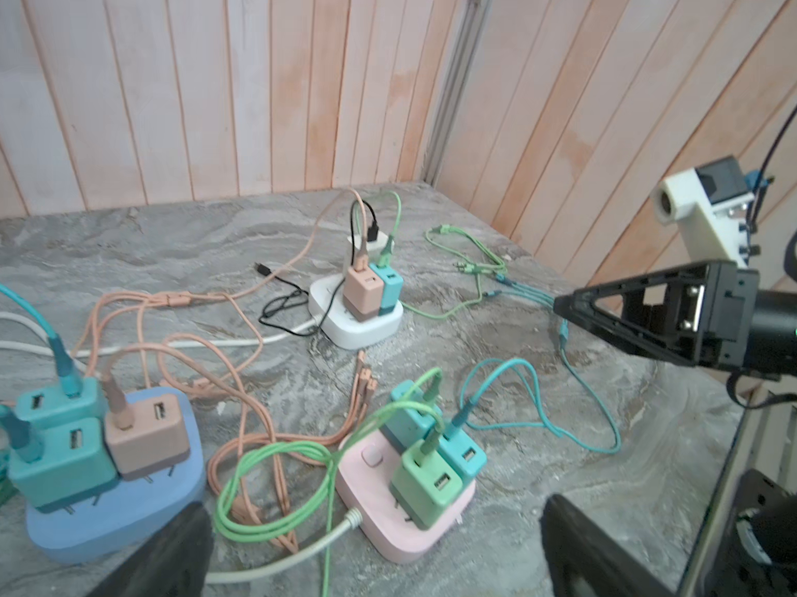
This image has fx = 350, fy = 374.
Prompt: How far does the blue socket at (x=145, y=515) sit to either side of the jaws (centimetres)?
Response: left by 14.5 centimetres

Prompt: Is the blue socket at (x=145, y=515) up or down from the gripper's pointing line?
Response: down

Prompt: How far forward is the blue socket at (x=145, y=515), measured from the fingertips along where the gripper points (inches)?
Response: 3.4 inches

